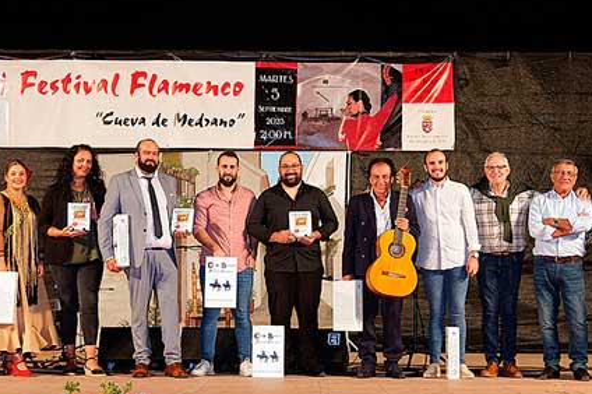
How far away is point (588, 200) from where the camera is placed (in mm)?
7941

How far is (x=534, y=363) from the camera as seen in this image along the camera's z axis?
901 cm

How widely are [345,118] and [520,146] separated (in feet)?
5.08

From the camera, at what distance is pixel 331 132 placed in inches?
378

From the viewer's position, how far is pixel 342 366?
7932 mm

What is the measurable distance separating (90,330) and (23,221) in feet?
3.18

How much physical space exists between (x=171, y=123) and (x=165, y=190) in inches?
77.3

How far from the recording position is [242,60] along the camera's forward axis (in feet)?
31.6

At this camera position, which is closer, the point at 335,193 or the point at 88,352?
the point at 88,352

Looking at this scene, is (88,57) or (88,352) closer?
(88,352)

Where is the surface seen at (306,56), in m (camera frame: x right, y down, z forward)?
(0.09, -1.22, 9.65)

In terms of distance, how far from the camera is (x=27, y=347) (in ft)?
26.2

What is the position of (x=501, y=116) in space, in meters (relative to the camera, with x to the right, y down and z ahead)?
(1.80, -0.70, 9.75)

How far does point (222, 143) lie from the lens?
9.57 meters

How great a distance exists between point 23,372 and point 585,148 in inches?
201

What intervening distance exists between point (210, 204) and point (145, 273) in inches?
31.4

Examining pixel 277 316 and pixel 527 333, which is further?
pixel 527 333

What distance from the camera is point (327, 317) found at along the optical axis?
1001 centimetres

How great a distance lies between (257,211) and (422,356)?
2.49 metres

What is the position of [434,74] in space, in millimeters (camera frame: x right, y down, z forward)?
(1206, -1061, 9686)

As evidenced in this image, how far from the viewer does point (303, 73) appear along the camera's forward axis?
31.7 feet
